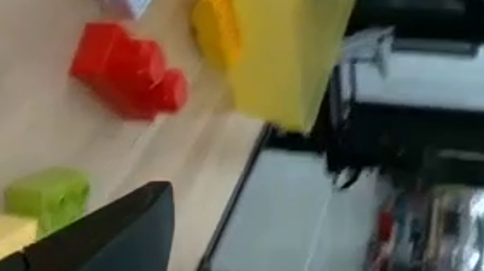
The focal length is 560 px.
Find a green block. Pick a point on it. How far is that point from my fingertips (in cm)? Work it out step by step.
Where the fingertips would meet: at (355, 201), depth ~ 11.0 cm
Green block: at (47, 194), depth ~ 24.5 cm
Forward = object depth - fingertip depth = 24.5 - 11.0 = 13.5 cm
Right of the fingertips ~ -12.3 cm
Down from the fingertips ~ 2.1 cm
Distance = sqrt(forward**2 + right**2 + down**2) = sqrt(13.5**2 + (-12.3)**2 + 2.1**2) = 18.4 cm
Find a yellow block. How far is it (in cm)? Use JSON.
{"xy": [6, 233], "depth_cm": 22.5}
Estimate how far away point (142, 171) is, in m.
0.358
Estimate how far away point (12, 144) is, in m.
0.248
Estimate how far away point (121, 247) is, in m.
0.083
